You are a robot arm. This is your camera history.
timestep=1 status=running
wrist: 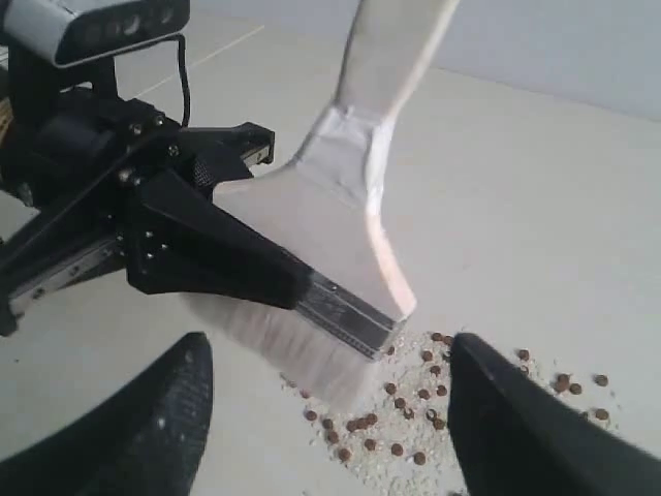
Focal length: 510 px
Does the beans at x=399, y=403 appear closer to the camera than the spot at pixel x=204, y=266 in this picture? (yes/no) no
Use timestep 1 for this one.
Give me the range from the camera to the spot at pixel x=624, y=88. around 55.0 cm
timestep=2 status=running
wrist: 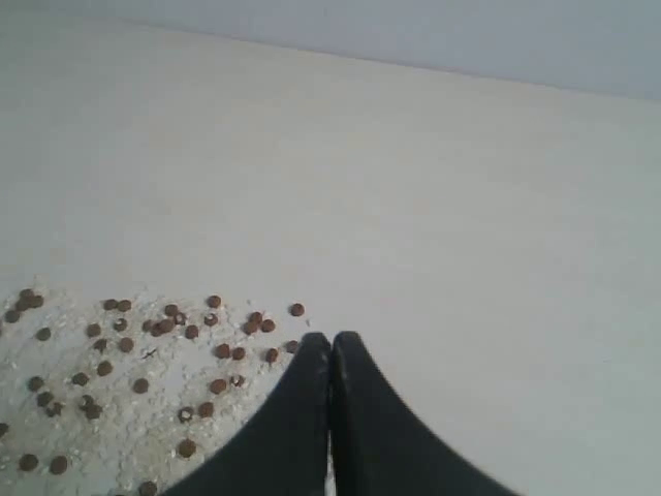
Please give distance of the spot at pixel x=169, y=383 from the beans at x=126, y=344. around 3.8 cm
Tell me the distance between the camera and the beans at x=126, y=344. around 29.4 cm
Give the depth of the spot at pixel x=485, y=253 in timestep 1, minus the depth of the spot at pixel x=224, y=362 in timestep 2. 18.0 cm
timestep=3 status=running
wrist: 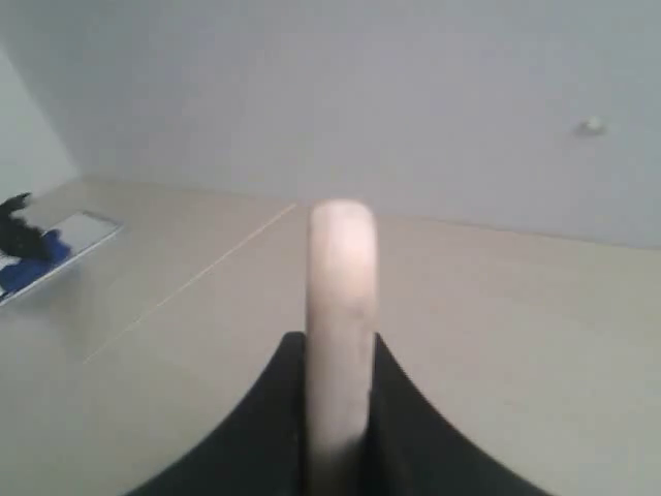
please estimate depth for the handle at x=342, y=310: around 8.1 cm
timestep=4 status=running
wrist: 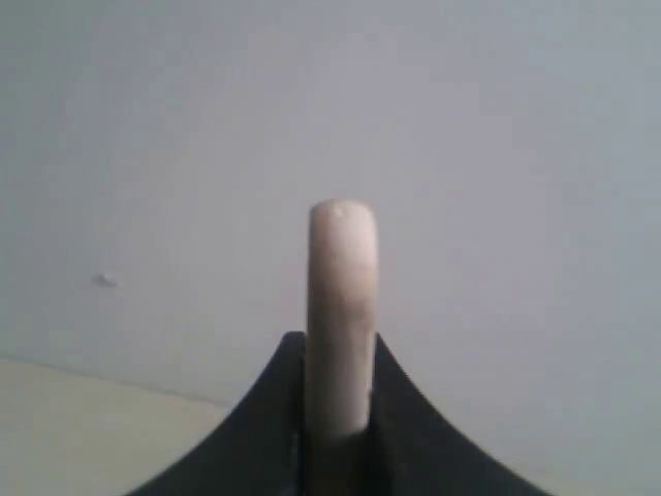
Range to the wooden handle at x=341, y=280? around 8.0 cm
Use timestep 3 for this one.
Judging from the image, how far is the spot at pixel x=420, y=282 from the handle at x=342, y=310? around 49.5 cm
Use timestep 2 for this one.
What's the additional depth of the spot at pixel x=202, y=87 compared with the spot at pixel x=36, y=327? around 20.6 cm
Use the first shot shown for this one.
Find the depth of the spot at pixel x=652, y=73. around 52.3 cm
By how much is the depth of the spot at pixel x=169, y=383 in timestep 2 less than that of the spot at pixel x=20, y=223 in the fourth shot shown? 25.7 cm
